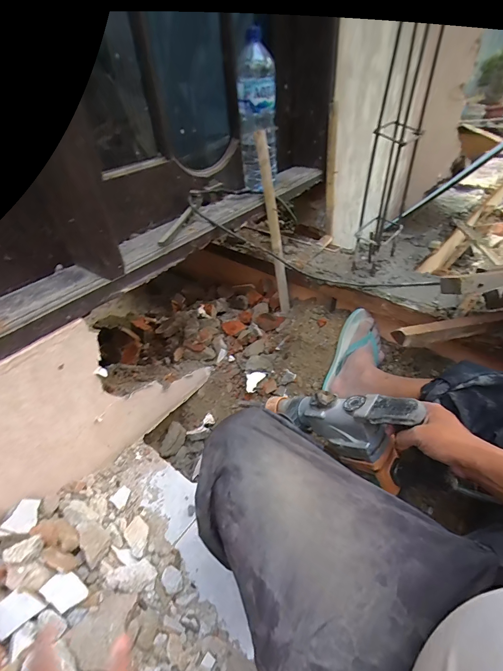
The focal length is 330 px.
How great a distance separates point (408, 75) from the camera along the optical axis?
63.2 centimetres

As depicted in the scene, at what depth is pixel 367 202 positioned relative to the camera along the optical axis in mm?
926

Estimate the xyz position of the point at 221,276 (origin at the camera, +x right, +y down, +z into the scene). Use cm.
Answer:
(-11.6, -22.9, 127.5)

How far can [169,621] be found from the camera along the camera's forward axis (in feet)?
1.646

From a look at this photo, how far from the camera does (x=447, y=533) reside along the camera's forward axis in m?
0.404

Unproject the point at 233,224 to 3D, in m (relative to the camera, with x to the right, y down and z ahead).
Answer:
(-0.041, -0.259, 0.767)

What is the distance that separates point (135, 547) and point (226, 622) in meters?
0.193

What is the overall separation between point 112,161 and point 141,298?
2.274ft

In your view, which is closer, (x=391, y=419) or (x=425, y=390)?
(x=391, y=419)

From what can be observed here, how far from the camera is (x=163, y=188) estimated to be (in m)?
0.715

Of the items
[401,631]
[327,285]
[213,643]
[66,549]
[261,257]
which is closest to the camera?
[401,631]

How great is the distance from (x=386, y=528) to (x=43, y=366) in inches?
21.54

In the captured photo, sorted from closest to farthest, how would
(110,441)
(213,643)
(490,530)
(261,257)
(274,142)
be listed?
(490,530), (213,643), (110,441), (274,142), (261,257)

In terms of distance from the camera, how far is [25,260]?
561 millimetres

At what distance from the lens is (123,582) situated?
0.526 meters

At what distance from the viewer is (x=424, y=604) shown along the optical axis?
0.343 metres

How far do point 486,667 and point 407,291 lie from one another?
730 millimetres

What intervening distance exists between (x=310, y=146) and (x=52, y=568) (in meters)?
1.107

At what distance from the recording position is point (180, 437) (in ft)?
2.802

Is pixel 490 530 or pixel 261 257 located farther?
pixel 261 257

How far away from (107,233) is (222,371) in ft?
1.566

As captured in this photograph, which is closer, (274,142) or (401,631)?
(401,631)

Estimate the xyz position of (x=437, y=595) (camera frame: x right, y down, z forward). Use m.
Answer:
(0.195, 0.273, 0.346)
